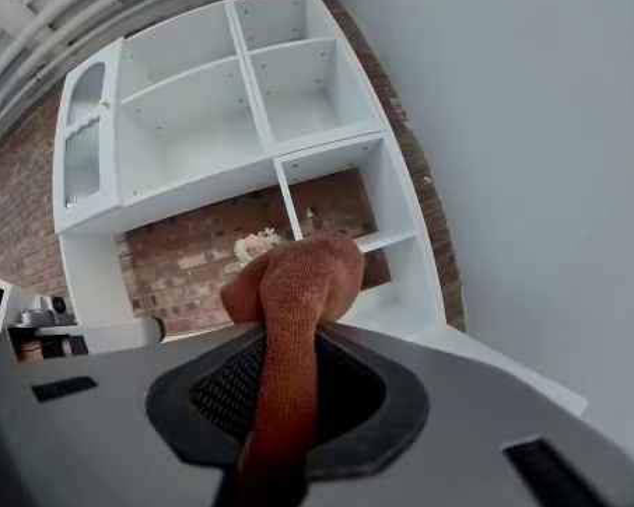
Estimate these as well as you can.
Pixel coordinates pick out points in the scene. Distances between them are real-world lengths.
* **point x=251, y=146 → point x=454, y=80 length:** 0.711 meters
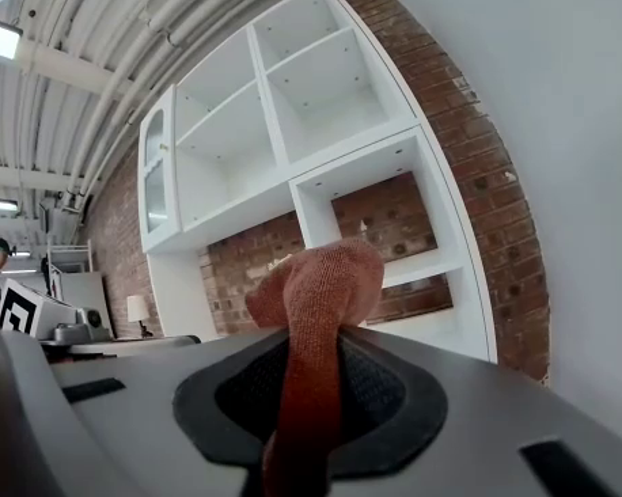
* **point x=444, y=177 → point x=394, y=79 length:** 0.227 meters
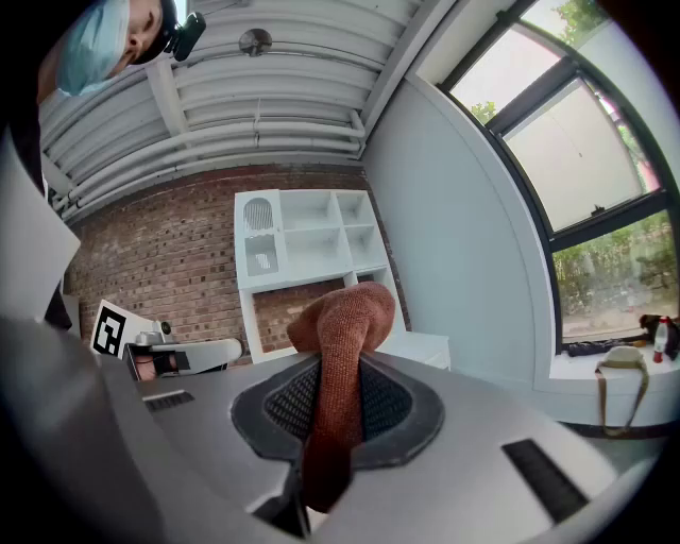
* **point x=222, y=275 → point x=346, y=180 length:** 1.557 meters
